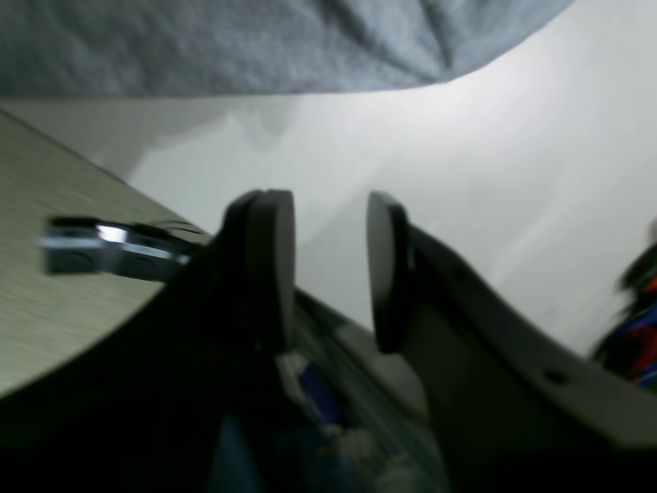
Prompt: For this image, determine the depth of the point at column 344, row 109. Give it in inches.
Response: 7.4 inches, roughly.

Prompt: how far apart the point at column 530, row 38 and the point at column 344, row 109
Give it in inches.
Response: Looks like 5.6 inches.

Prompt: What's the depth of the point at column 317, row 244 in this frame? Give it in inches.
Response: Estimated at 8.4 inches.

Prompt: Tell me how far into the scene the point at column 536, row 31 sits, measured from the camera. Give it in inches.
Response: Estimated at 9.2 inches.

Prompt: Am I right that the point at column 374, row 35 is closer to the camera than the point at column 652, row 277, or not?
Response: Yes

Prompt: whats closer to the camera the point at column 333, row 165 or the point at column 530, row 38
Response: That would be the point at column 333, row 165.

